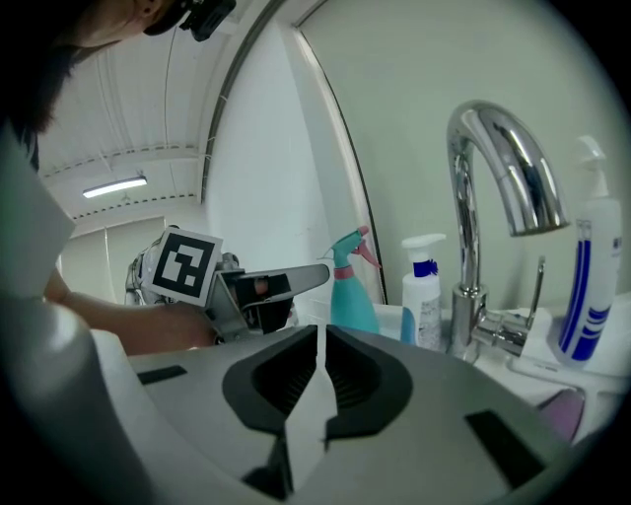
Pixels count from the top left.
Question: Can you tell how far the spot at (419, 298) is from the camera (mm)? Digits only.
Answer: 150

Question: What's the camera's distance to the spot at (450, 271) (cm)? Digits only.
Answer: 31.5

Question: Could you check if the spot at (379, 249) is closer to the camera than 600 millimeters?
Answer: yes

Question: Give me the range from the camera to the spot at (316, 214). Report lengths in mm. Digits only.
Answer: 371

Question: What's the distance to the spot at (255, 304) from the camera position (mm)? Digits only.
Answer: 142

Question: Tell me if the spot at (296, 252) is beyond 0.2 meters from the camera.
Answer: yes

